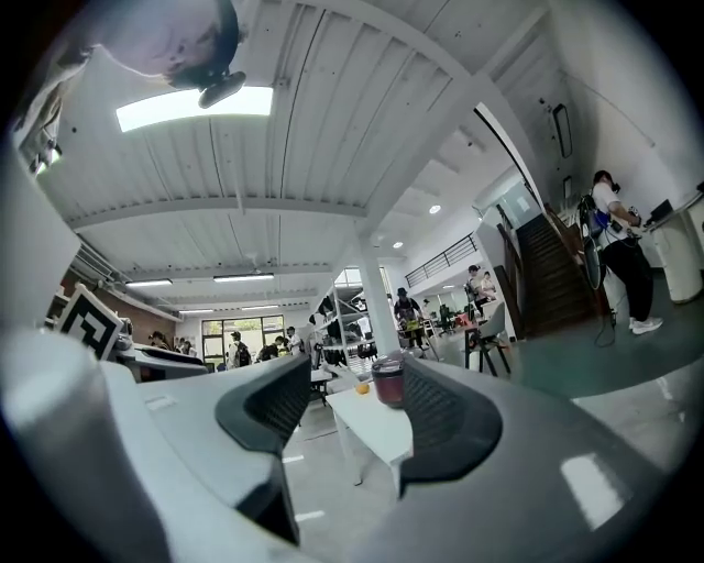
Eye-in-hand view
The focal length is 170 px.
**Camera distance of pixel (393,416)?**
0.56 meters

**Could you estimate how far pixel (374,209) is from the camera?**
2.12 meters

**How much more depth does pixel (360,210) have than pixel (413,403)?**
2.20 meters

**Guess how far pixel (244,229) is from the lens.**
2.16 meters

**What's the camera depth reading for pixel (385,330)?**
2.08 meters

